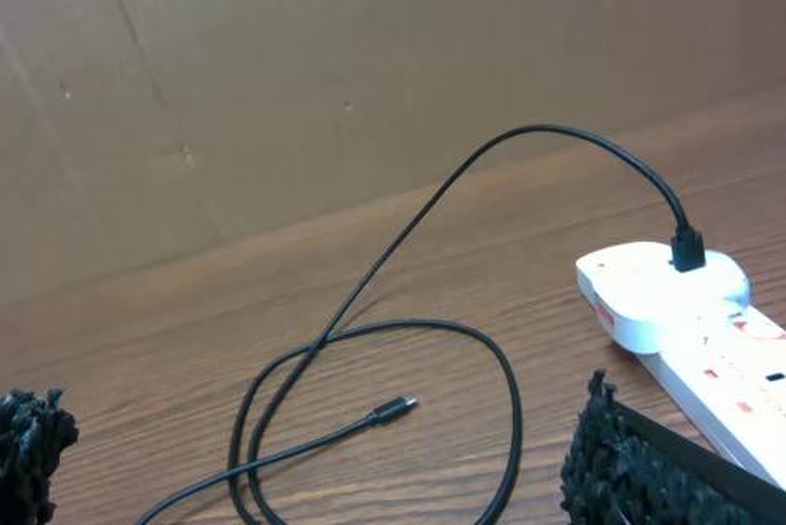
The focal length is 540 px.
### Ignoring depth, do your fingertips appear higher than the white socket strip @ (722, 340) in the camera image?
No

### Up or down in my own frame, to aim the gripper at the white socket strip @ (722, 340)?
Down

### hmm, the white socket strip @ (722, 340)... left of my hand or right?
Right

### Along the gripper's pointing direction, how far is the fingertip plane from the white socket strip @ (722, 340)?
6.1 in

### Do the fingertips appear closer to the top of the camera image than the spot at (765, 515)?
Yes

